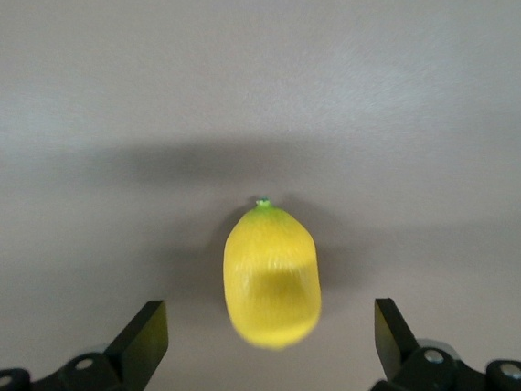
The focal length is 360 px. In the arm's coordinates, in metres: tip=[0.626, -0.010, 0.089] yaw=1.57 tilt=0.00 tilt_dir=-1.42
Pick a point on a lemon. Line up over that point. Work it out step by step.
Lemon: pixel (271, 275)
Spot straight below the gripper: (274, 278)
Offset right in the image ≈ -0.001 m
Offset up in the image ≈ 0.001 m
Image right, in the arm's axes = (cos(yaw), sin(yaw)) = (cos(1.57), sin(1.57)) = (0.001, 1.000)
Image up, in the arm's axes = (-sin(yaw), cos(yaw)) = (-1.000, 0.001)
Move = offset right · image right + offset up · image up = -0.001 · (0.001, 1.000) + 0.001 · (-1.000, 0.001) = (-0.001, -0.001) m
Goal = tip + move = (0.626, -0.010) + (-0.001, -0.001) = (0.625, -0.011) m
Length of the move = √((-0.001)² + (-0.001)²) = 0.001 m
Already lined up (within 0.02 m)? 0.001 < 0.02, so yes
